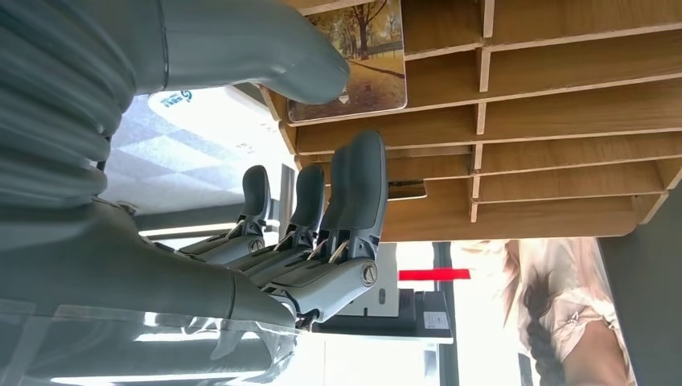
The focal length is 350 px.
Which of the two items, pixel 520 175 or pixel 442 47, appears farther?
pixel 520 175

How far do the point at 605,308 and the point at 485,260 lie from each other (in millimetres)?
245

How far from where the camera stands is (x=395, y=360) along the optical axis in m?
3.061

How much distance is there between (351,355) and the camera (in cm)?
316.6

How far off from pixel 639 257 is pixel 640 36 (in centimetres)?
13.5

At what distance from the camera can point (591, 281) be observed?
71.3 cm

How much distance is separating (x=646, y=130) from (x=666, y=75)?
3.0 centimetres

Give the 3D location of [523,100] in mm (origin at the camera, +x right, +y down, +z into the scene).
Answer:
(92, -49, 173)

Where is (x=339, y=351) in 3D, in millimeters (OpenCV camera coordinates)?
(-2, 1435, 3199)

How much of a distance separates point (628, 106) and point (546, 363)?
0.762 meters

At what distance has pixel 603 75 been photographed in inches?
5.63

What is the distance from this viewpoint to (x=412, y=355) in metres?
3.046

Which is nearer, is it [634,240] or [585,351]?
[634,240]

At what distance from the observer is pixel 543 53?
15.2cm

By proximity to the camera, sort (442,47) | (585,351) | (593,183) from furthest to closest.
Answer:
(585,351), (593,183), (442,47)

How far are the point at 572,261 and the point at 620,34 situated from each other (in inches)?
29.26

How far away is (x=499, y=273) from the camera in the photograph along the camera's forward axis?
0.770 m

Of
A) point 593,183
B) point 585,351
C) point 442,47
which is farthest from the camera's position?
point 585,351

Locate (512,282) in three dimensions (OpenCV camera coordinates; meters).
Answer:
(0.384, 0.191, 0.767)

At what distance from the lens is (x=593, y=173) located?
0.650 feet

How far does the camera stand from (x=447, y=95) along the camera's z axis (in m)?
0.160

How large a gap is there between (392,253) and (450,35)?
3.410 ft
